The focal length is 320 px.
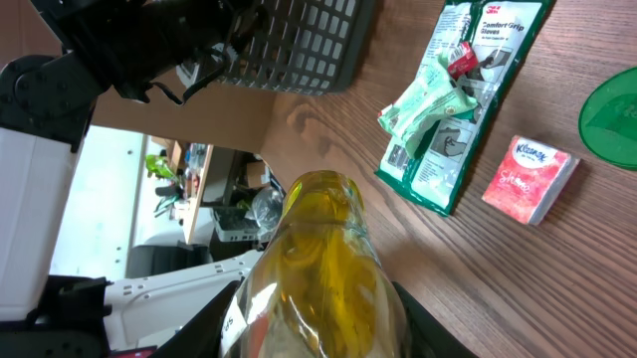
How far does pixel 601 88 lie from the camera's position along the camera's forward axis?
21.6 cm

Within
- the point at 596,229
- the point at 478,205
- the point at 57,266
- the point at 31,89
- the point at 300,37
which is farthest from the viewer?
the point at 57,266

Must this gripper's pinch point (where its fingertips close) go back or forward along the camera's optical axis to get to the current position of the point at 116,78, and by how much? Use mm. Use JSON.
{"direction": "forward", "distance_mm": 179}

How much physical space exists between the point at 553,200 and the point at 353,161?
32.2cm

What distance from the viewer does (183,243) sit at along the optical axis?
268.4 centimetres

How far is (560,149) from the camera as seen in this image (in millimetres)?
305

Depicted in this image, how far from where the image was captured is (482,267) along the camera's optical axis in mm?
360

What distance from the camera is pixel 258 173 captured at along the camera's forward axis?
2495 millimetres

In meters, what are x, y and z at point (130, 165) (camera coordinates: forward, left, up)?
(2.337, 1.342, 0.092)

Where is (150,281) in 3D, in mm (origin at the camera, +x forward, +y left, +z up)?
(378, 194, -122)

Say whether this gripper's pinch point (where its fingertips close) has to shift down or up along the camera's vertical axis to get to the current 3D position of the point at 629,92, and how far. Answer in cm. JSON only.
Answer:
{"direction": "up", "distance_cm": 8.9}

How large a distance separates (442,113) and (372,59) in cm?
22.3

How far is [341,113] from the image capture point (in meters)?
0.623

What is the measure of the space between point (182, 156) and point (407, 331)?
2229 mm

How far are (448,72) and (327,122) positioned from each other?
11.77 inches

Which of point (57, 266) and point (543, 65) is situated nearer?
point (543, 65)

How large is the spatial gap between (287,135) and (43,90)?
59.8 cm

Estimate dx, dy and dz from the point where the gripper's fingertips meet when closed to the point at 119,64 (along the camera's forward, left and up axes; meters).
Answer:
(0.174, 0.164, 0.131)

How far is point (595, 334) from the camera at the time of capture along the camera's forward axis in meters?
0.271

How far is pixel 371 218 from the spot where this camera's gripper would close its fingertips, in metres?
0.441

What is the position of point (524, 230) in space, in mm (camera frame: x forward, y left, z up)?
(326, -213, -53)

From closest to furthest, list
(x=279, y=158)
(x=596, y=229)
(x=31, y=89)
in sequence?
(x=31, y=89) → (x=596, y=229) → (x=279, y=158)

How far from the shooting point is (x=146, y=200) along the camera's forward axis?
8.127 feet

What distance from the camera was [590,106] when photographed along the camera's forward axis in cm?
22.0

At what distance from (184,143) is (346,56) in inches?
69.56

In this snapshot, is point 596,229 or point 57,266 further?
point 57,266
